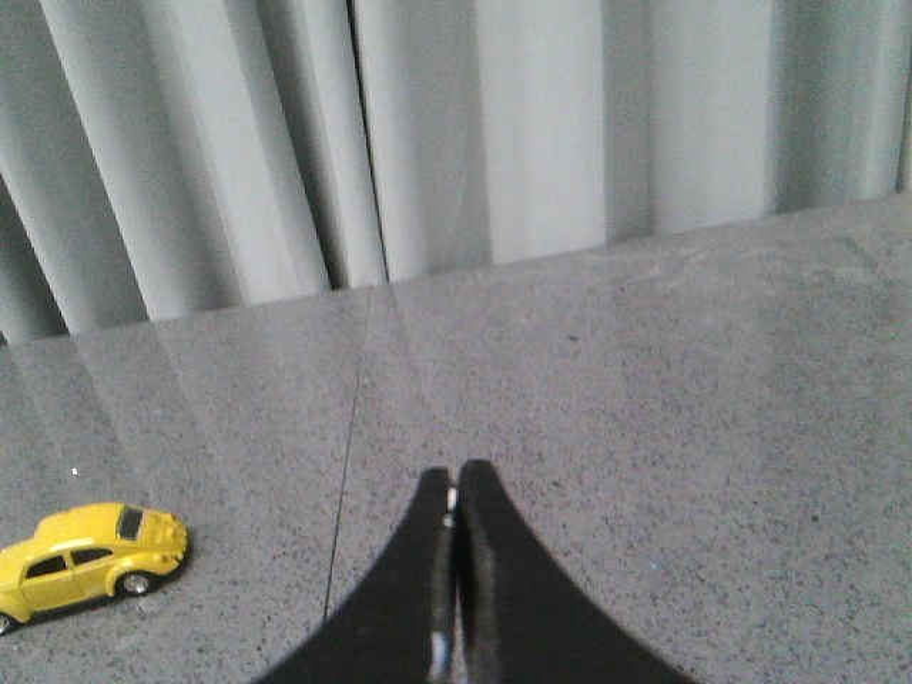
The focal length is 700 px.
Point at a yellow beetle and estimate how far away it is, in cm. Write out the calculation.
Location: (96, 549)
Edges: (73, 509), (97, 596)
Apparent span = sqrt((97 - 73)^2 + (596 - 509)^2) = 90 px
Actual span: about 4.7 cm
Distance = focal length * actual span / apparent span = 700 * 4.7 / 90 = 36.6 cm
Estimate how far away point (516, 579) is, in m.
0.078
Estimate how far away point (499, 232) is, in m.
0.725
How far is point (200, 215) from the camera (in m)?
0.699
